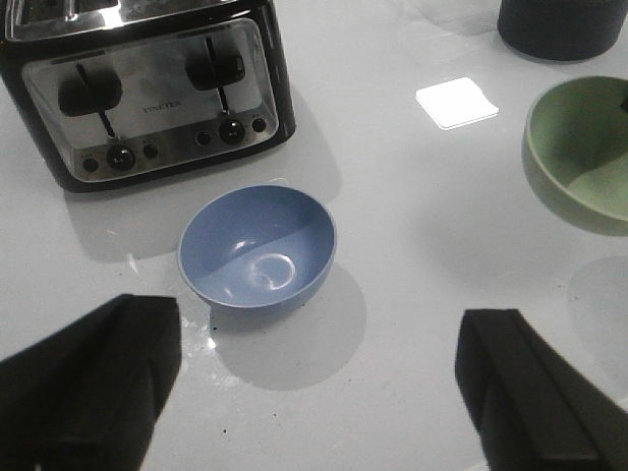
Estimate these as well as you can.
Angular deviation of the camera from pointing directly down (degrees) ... 40°
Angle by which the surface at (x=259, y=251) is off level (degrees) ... 10°
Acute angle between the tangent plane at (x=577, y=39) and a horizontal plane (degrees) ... 89°
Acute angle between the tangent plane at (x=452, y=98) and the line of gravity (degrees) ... 90°
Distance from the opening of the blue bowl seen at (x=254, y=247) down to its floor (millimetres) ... 50 millimeters
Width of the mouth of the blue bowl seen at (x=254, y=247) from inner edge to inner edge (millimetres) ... 129 millimeters
